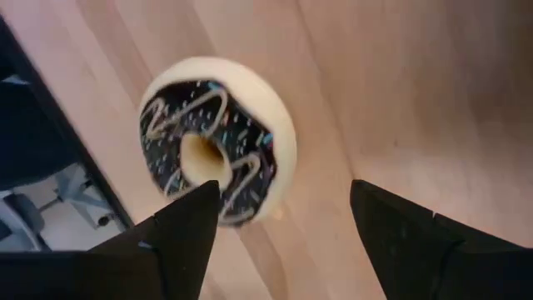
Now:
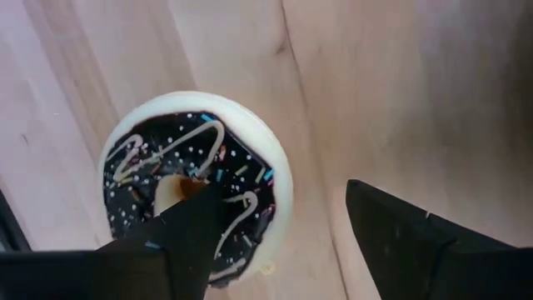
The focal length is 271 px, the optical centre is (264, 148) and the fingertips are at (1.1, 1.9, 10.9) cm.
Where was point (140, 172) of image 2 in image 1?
[165, 130]
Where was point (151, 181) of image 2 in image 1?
[174, 138]
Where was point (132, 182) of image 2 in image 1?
[160, 138]
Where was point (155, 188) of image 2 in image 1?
[179, 144]
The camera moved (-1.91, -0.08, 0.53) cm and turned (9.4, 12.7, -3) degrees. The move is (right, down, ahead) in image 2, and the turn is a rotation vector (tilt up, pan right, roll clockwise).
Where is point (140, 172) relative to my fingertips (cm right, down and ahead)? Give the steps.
In image 1: (165, 130)
Lens distortion: small
Without the rotation = (165, 130) rotated by (-9.4, -12.7, 3) degrees = (89, 168)
Disparity in x = 89 - 140 = -51 px
Pixels from centre = 89 - 264 = -175 px
Depth = (focal length · move right - pixels from centre · move ahead) / disparity = (271 · (-1.91) - (-175) · 0.53) / (-51) = (-517.61 - (-92.75)) / (-51) = -424.86 / (-51) = 8.3 cm
Right of the camera = (x - centre x) · depth / focal length = (140 - 264) · 8.3 / 271 = -3.8 cm
Down from the camera = (y - centre y) · depth / focal length = (172 - 148) · 8.3 / 271 = 0.7 cm
From the fingertips = (right, down, depth) - fingertips = (-3.8, 0.7, 8.3) - (1.1, 1.9, 10.9) = (-4.9, -1.2, -2.6) cm
Between the fingers? no
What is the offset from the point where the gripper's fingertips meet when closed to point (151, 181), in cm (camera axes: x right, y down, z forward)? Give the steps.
In image 1: (174, 138)
Lens distortion: small
Without the rotation = (174, 138) rotated by (-9.4, -12.7, 3) degrees = (99, 177)
Disparity in x = 99 - 151 = -52 px
Pixels from centre = 99 - 264 = -165 px
Depth = (focal length · move right - pixels from centre · move ahead) / disparity = (271 · (-1.91) - (-165) · 0.53) / (-52) = (-517.61 - (-87.45)) / (-52) = -430.16 / (-52) = 8.3 cm
Right of the camera = (x - centre x) · depth / focal length = (151 - 264) · 8.3 / 271 = -3.5 cm
Down from the camera = (y - centre y) · depth / focal length = (181 - 148) · 8.3 / 271 = 1.0 cm
From the fingertips = (right, down, depth) - fingertips = (-3.5, 1.0, 8.3) - (1.1, 1.9, 10.9) = (-4.6, -0.9, -2.6) cm
Between the fingers? maybe
